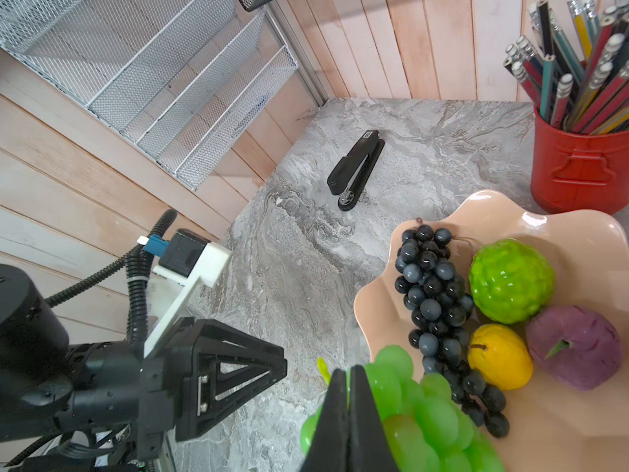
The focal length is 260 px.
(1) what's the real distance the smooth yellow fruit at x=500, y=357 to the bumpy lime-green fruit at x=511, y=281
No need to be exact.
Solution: 6 cm.
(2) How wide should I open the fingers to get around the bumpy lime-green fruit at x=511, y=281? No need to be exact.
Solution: 7 cm.
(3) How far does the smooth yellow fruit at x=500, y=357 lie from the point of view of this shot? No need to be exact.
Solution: 22 cm.
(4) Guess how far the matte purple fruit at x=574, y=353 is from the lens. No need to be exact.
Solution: 19 cm.
